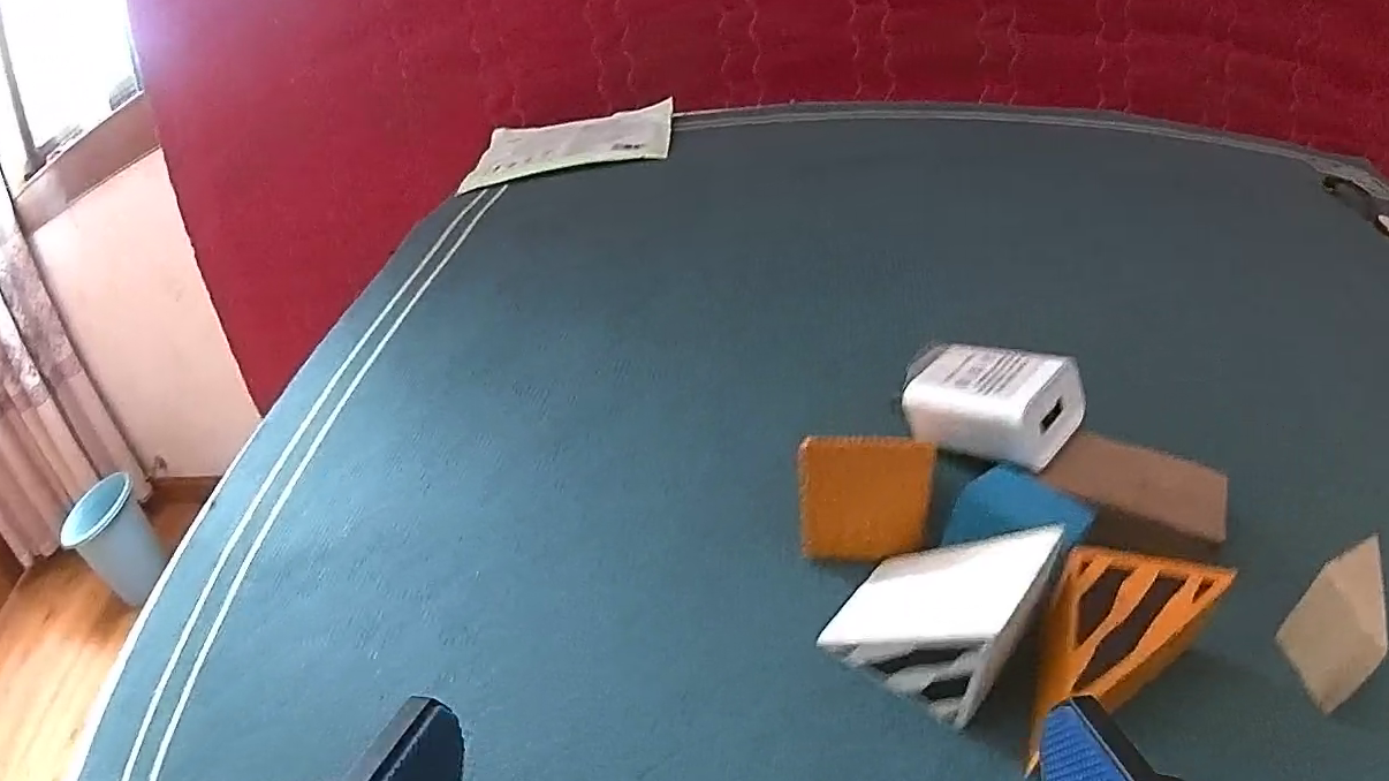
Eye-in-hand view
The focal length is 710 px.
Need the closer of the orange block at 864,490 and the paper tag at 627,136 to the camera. The orange block
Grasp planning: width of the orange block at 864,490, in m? About 0.03 m
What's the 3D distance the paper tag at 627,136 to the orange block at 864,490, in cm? About 38 cm
